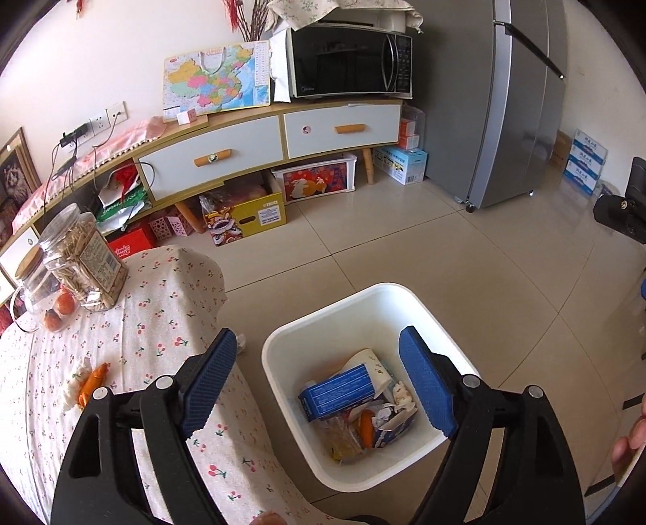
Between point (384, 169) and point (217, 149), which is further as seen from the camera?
point (384, 169)

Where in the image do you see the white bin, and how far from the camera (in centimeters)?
(408, 299), 33.4 centimeters

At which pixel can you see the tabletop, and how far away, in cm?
(161, 306), 28.2 cm

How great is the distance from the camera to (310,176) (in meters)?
0.93

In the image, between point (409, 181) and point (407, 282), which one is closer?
point (407, 282)

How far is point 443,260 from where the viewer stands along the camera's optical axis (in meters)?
0.73

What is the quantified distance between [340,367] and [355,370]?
3.07 inches

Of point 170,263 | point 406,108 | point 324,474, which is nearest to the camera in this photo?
point 324,474

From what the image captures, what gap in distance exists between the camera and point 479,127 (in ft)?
2.18

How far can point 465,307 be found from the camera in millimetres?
606

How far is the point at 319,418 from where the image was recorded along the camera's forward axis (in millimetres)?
382

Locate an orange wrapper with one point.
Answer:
(92, 383)

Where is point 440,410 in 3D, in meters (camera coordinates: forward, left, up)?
(0.064, -0.040, -0.047)

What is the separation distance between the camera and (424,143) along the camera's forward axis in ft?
3.17

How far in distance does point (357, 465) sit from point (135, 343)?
0.40 meters

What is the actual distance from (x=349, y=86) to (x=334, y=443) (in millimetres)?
952

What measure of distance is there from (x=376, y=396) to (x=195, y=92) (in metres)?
1.07

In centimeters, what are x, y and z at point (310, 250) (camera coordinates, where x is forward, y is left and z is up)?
(78.9, 2.4, 5.2)

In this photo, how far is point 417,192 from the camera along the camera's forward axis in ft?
3.30

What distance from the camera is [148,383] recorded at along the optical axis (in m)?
0.20
